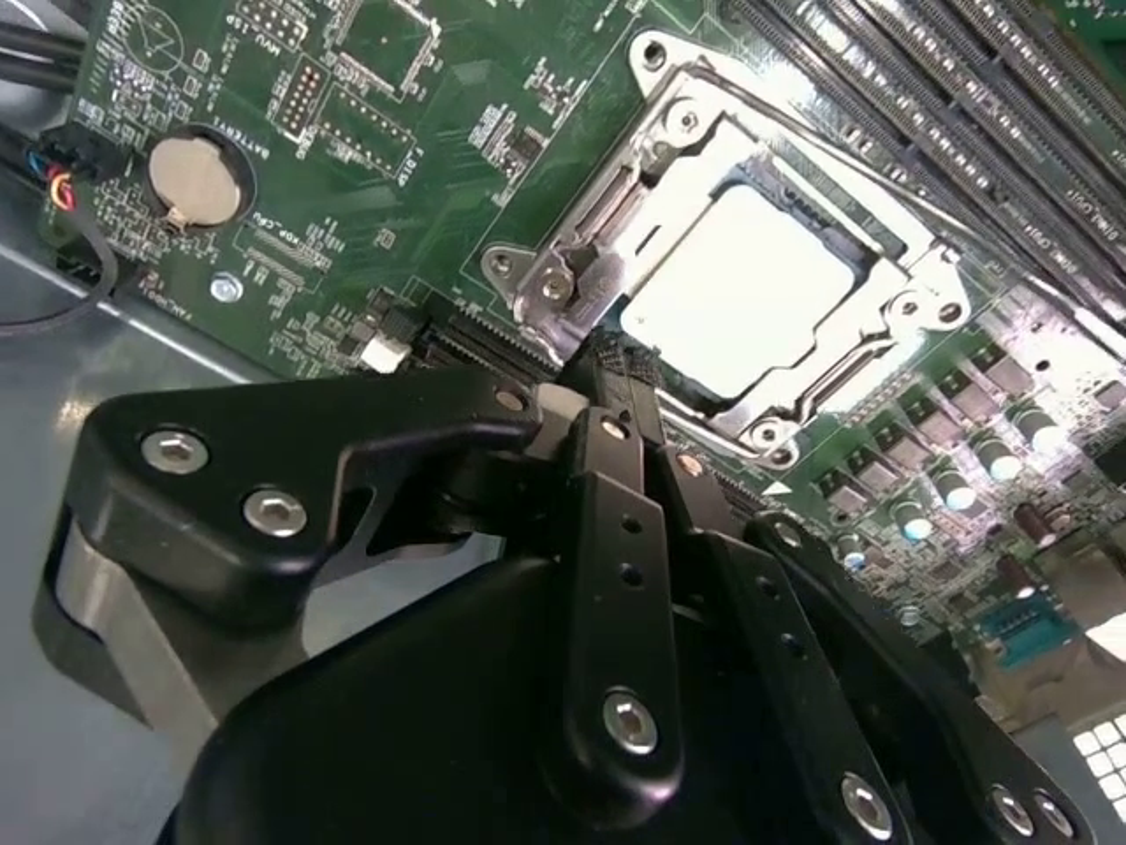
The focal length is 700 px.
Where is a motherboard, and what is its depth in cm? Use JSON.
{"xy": [384, 185], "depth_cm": 15.7}
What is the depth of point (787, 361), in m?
0.17
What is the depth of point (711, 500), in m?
0.12
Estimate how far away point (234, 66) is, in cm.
14.5
